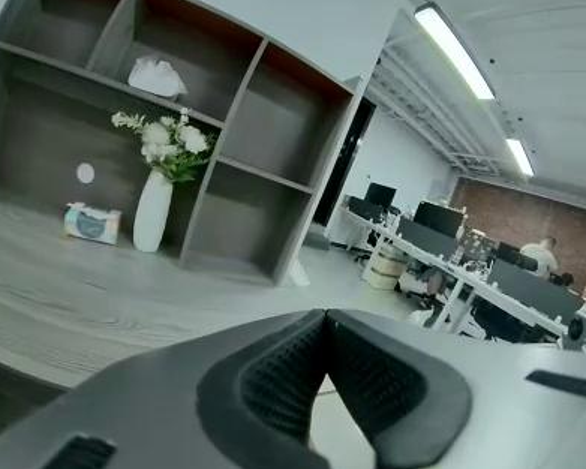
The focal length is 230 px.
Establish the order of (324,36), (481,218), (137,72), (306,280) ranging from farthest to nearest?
1. (481,218)
2. (306,280)
3. (324,36)
4. (137,72)

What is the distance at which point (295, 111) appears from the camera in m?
0.558

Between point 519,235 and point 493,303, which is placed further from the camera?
point 519,235

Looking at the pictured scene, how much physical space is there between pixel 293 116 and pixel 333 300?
1.984m

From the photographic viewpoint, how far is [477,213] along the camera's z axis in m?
4.205

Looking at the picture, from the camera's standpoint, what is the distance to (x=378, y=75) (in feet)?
8.728

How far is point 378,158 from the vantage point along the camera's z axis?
374.4 centimetres

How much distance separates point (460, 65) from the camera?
4.111 feet

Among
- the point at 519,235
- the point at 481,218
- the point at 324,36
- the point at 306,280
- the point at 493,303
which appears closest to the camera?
the point at 324,36

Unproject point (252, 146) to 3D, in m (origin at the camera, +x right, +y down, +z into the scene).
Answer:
(-0.109, -0.226, 0.558)

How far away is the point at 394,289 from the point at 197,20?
11.168 feet

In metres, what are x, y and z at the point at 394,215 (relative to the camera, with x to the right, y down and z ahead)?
(1.400, -0.249, 2.912)

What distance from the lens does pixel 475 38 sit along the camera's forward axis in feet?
3.869

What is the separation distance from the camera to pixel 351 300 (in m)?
2.366

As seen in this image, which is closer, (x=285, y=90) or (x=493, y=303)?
(x=285, y=90)

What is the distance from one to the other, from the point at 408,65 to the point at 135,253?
3121mm

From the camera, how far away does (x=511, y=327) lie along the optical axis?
4.844ft

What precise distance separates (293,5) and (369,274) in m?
2.970

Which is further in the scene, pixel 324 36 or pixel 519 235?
pixel 519 235

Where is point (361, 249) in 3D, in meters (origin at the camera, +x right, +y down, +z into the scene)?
(1.309, 0.306, 4.214)

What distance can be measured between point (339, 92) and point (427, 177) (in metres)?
4.823

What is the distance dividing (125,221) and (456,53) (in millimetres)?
2278

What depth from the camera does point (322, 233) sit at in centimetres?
377.2
